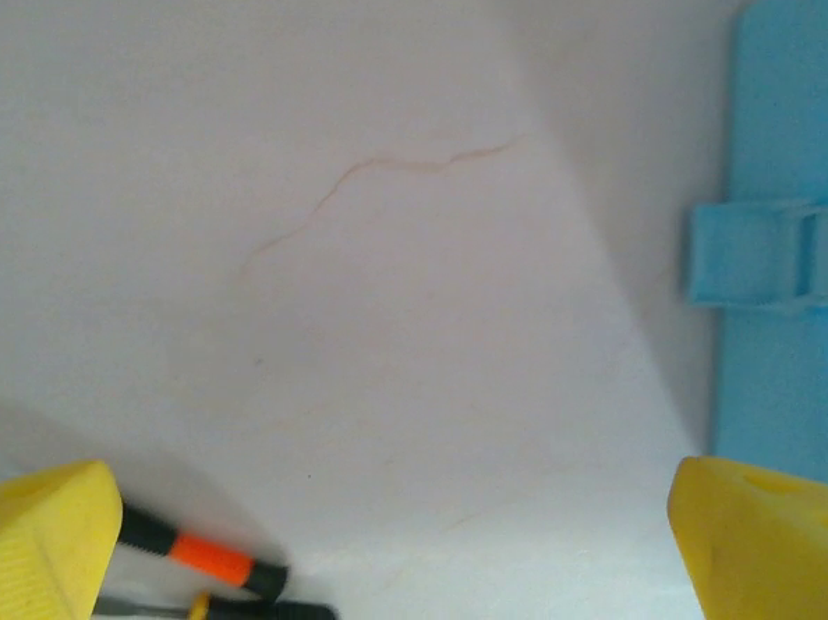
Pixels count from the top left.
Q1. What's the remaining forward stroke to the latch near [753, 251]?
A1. 154 mm.

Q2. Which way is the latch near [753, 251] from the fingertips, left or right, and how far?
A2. 160 mm right.

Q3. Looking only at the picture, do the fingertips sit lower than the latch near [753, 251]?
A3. Yes.

